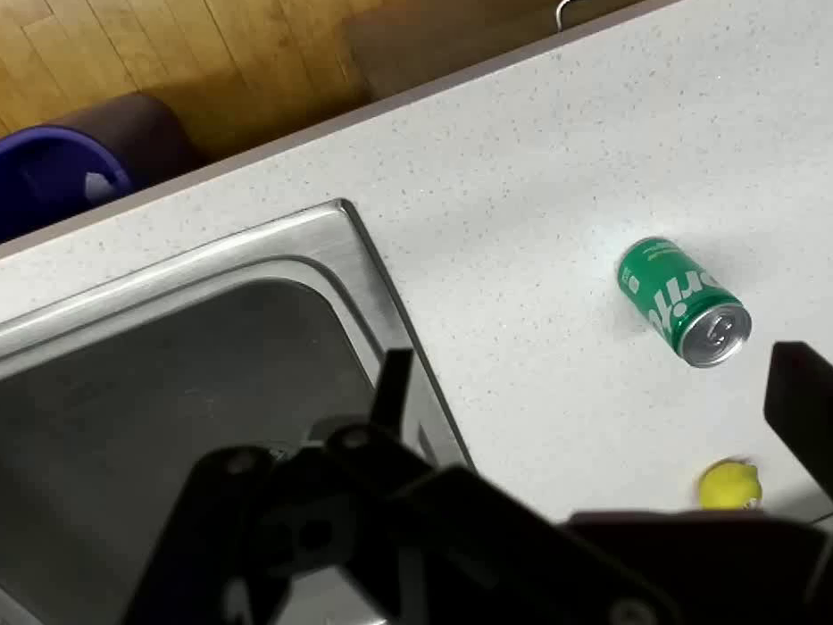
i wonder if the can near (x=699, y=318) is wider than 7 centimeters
No.
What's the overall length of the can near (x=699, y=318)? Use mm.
Approx. 112 millimeters.
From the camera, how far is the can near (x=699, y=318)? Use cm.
Approx. 44.0 centimeters.
